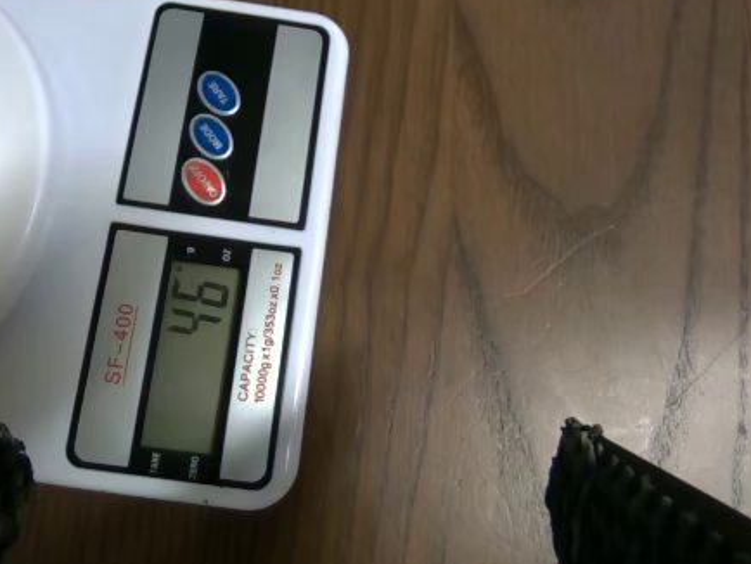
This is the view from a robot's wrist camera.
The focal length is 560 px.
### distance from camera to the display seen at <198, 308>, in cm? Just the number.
16.0

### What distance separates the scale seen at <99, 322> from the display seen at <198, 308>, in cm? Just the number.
2.8

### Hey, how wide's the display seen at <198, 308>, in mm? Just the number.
20

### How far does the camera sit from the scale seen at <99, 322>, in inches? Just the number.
6.2

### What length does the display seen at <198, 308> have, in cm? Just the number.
5.1

